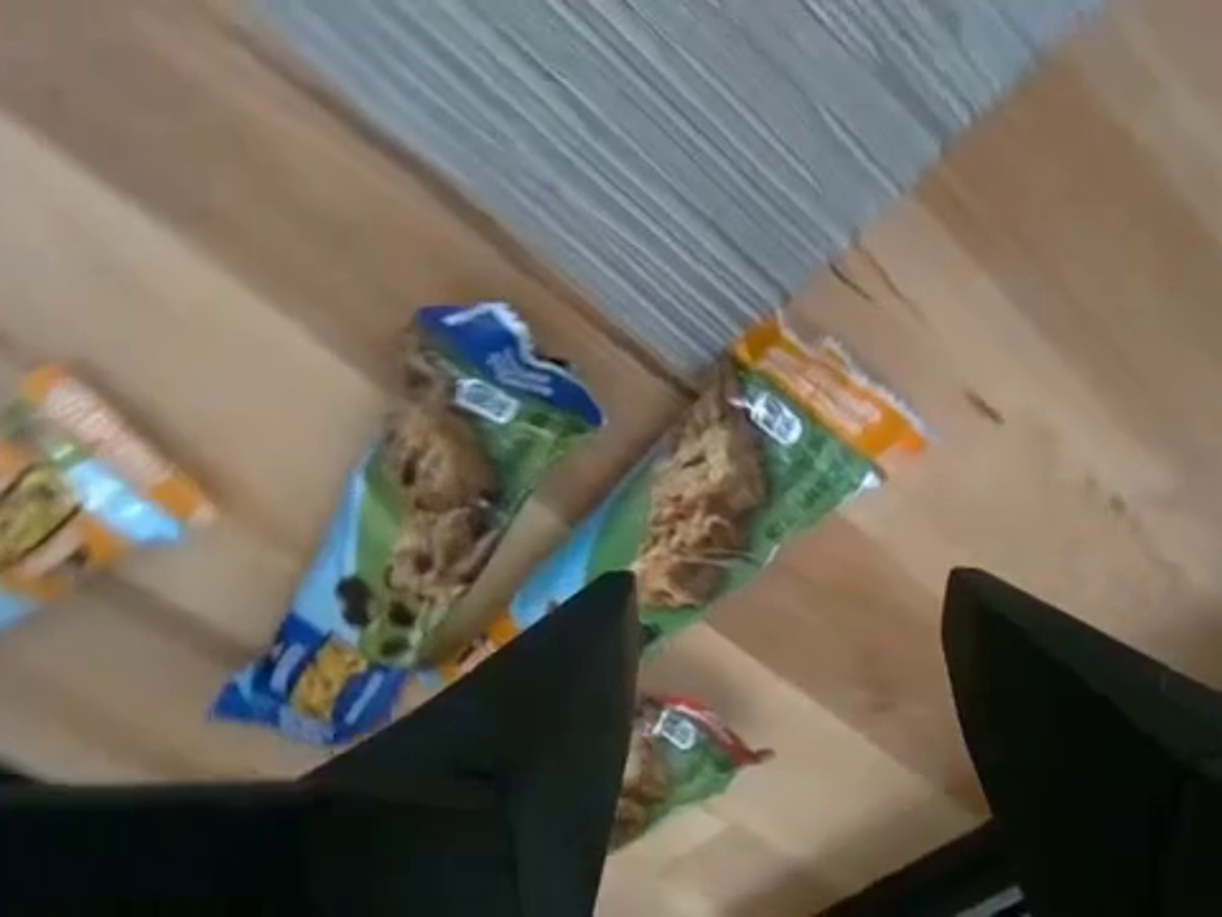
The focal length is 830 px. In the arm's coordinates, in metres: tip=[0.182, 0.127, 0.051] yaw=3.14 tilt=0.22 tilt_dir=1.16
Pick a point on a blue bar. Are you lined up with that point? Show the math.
Blue bar: pixel (408, 513)
Spot straight below the gripper: (796, 383)
Offset right in the image ≈ -0.080 m
Offset up in the image ≈ -0.028 m
Image right, in the arm's axes = (cos(yaw), sin(yaw)) = (cos(3.14), sin(3.14)) = (-1.000, 0.002)
Image up, in the arm's axes = (-sin(yaw), cos(yaw)) = (-0.002, -1.000)
Move = offset right × image right + offset up × image up = -0.080 × (-1.000, 0.002) + (-0.028) × (-0.002, -1.000) = (0.080, 0.028) m
New position = tip + move = (0.182, 0.127) + (0.080, 0.028) = (0.262, 0.155) m
Length of the move = √(0.080² + 0.028²) = 0.085 m
Lined up (within 0.02 m)? 0.085 ≥ 0.02, so no
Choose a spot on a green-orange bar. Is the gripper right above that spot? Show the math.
Green-orange bar: pixel (739, 497)
Spot straight below the gripper: (796, 383)
Offset right in the image ≈ -0.011 m
Offset up in the image ≈ -0.024 m
Image right, in the arm's axes = (cos(yaw), sin(yaw)) = (cos(3.14), sin(3.14)) = (-1.000, 0.002)
Image up, in the arm's axes = (-sin(yaw), cos(yaw)) = (-0.002, -1.000)
Move = offset right × image right + offset up × image up = -0.011 × (-1.000, 0.002) + (-0.024) × (-0.002, -1.000) = (0.011, 0.024) m
New position = tip + move = (0.182, 0.127) + (0.011, 0.024) = (0.193, 0.151) m
Length of the move = √(0.011² + 0.024²) = 0.026 m
Lined up (within 0.02 m)? 0.026 ≥ 0.02, so no
